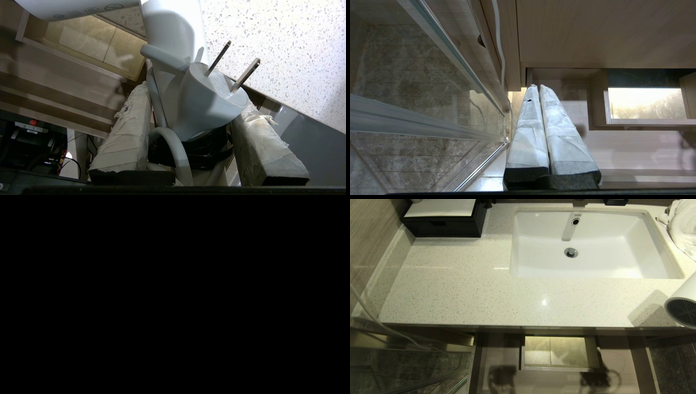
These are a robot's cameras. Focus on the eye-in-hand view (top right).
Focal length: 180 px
| lens-to-spot at (x=496, y=99) distance (cm) | 60.4 |
| Distance (the spot at (x=664, y=162), the spot at (x=392, y=126)) (cm) | 83.9 |
| distant one of the spot at (x=664, y=162), the spot at (x=555, y=64) | spot at (x=664, y=162) |
| depth at the spot at (x=663, y=104) (cm) | 67.7 |
| depth separation the spot at (x=658, y=48) to the spot at (x=655, y=85) (cm) | 29.7 |
| est. distance the spot at (x=655, y=85) to the spot at (x=663, y=104) (cm) | 8.1 |
| the spot at (x=392, y=126) depth (from camera) (cm) | 16.2 |
| the spot at (x=555, y=64) / the spot at (x=658, y=48) distance (cm) | 25.0 |
